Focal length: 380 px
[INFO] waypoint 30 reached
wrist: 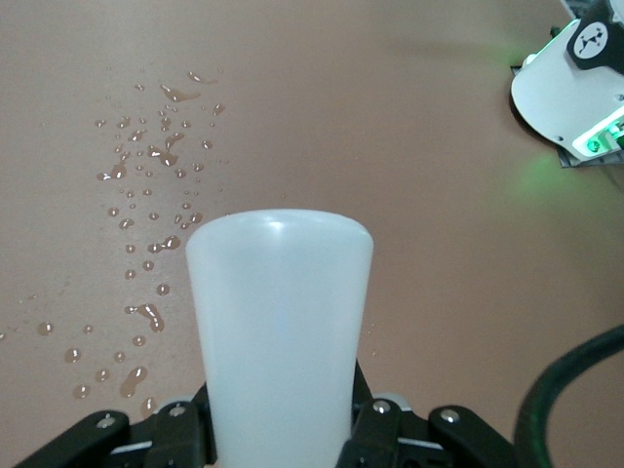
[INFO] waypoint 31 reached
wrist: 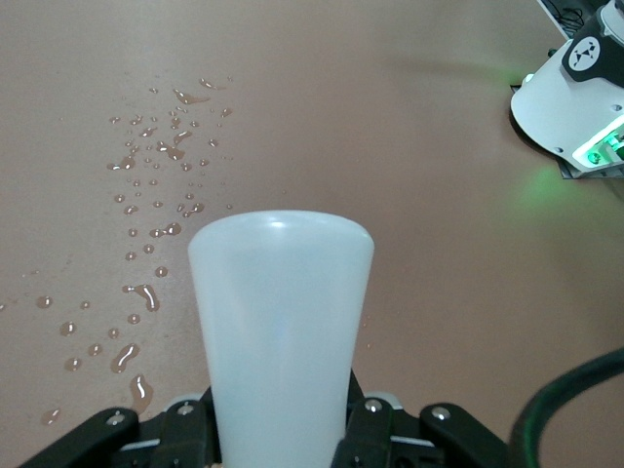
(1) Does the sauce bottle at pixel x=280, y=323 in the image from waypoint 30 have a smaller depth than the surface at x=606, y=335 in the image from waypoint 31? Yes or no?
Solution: Yes.
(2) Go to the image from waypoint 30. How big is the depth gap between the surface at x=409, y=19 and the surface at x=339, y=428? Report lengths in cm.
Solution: About 45.5 centimeters.
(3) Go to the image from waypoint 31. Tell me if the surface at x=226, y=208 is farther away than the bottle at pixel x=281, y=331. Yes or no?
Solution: Yes.
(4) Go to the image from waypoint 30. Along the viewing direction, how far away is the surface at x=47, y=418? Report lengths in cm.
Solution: About 27.6 centimeters.
